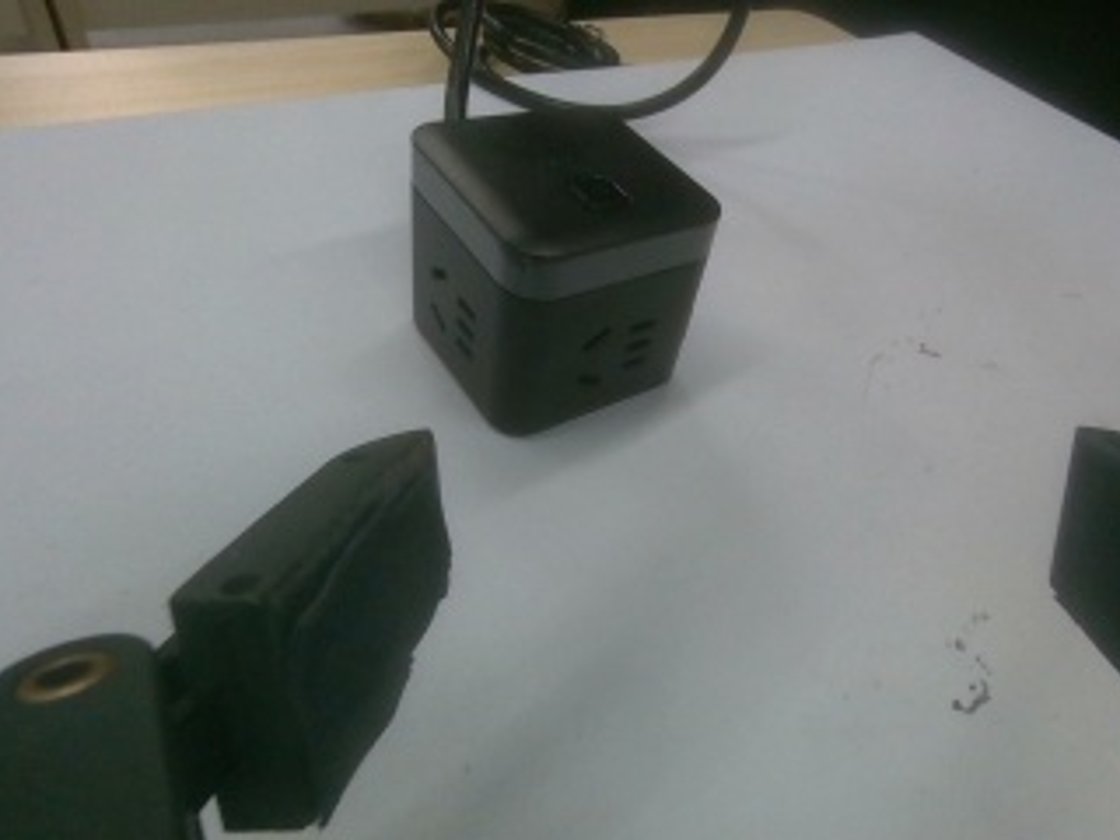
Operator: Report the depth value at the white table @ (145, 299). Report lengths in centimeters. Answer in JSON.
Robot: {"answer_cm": 20.2}
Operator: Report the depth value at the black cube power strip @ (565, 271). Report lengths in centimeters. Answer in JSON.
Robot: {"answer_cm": 16.4}
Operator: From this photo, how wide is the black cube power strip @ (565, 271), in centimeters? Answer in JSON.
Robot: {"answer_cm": 7.3}
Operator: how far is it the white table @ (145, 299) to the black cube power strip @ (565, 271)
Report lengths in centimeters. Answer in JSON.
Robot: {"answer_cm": 12.4}
